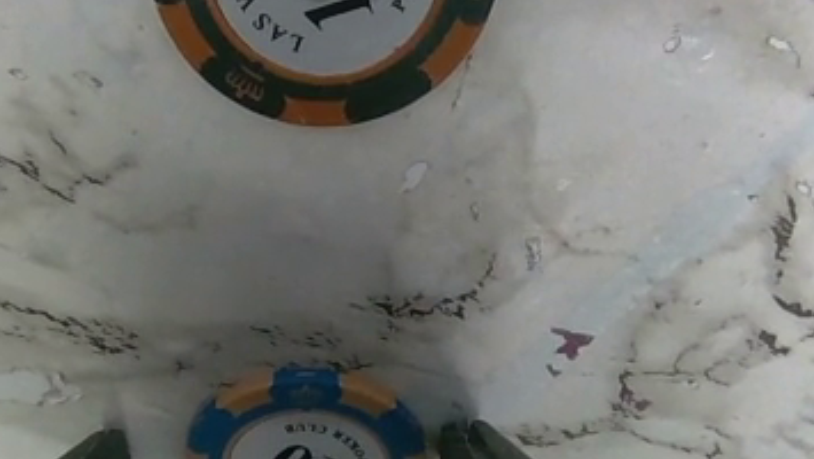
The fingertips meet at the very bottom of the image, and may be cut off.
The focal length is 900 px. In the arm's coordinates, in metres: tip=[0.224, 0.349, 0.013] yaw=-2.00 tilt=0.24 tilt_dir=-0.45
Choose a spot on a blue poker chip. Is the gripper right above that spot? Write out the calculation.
Blue poker chip: pixel (301, 455)
Going straight down, the gripper lands at: (295, 438)
Gap right in the picture ≈ 0.001 m
Gap up in the picture ≈ -0.004 m
Picture right, in the arm's axes = (cos(yaw), sin(yaw)) = (cos(-2.00), sin(-2.00)) = (-0.416, -0.909)
Picture up, in the arm's axes = (-sin(yaw), cos(yaw)) = (0.909, -0.416)
Move = gap right × picture right + gap up × picture up = 0.001 × (-0.416, -0.909) + (-0.004) × (0.909, -0.416) = (-0.004, 0.001) m
New position = tip + move = (0.224, 0.349) + (-0.004, 0.001) = (0.220, 0.350) m
Length of the move = √((-0.004)² + 0.001²) = 0.004 m
Lined up (within 0.02 m)? 0.004 < 0.02, so yes
